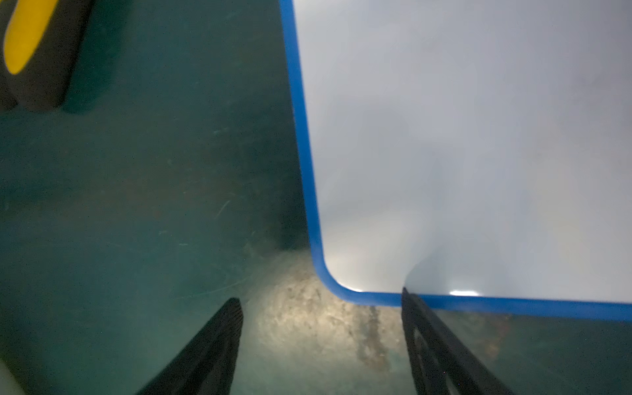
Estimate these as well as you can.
| which nearer the point at x=93, y=257 or the point at x=503, y=35 | the point at x=503, y=35 |
| dist the point at x=361, y=246 to the point at x=503, y=35 | 93 millimeters |
| camera-to-point at x=492, y=103 distance | 83 millimeters |
